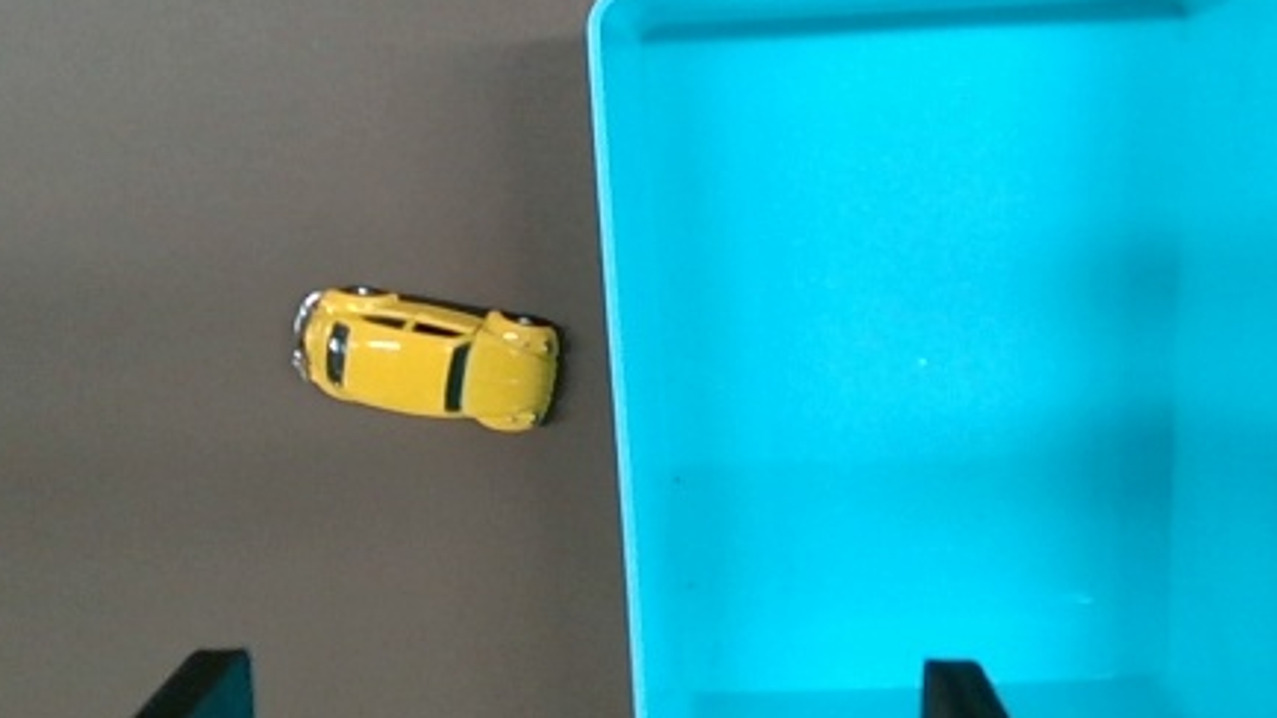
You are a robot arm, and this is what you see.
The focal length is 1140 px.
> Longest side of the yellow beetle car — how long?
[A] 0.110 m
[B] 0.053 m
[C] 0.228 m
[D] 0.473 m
[A]
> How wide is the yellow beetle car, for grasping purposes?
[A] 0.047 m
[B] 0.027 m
[A]
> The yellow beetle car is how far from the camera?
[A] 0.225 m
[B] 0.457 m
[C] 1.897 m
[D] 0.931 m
[B]
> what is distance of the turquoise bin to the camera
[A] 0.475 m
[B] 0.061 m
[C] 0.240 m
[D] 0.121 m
[A]
